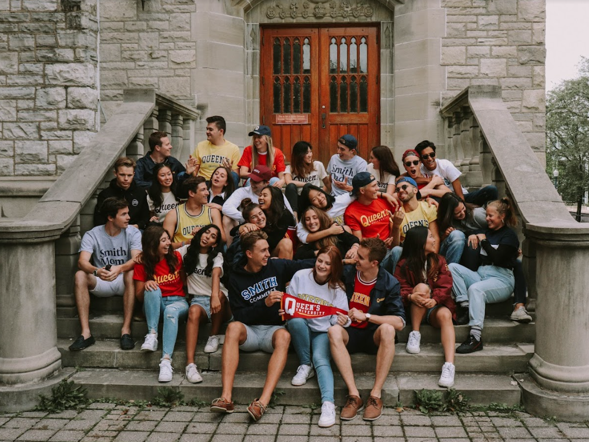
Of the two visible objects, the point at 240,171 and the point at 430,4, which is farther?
the point at 430,4

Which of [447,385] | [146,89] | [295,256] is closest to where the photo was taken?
[447,385]

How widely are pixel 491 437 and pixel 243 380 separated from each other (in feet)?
6.31

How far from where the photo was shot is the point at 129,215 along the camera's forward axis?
5632mm

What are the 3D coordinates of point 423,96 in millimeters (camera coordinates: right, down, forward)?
(2134, -2050, 8990)

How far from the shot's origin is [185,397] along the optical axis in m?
4.42

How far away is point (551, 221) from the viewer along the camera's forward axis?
444cm

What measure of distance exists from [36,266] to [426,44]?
694cm

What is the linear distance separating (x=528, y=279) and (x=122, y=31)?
7.43 m

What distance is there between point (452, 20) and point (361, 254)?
6.04 meters

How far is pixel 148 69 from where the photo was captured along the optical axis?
9.12 metres

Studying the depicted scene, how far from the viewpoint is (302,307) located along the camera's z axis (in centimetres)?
443

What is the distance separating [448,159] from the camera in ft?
28.0

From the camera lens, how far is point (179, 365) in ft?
15.5

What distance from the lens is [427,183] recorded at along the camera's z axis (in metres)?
6.36

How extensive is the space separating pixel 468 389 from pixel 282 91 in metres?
6.67

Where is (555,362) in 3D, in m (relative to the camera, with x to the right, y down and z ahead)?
(2.03, 1.10, 4.21)

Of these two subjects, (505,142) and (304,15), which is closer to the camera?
(505,142)

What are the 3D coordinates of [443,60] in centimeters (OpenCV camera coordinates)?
(244, -262, 890)

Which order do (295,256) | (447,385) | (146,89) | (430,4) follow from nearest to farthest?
(447,385) < (295,256) < (146,89) < (430,4)

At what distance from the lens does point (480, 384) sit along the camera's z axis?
170 inches

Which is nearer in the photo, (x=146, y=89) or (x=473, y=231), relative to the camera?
(x=473, y=231)

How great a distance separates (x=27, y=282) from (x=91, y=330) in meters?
0.82
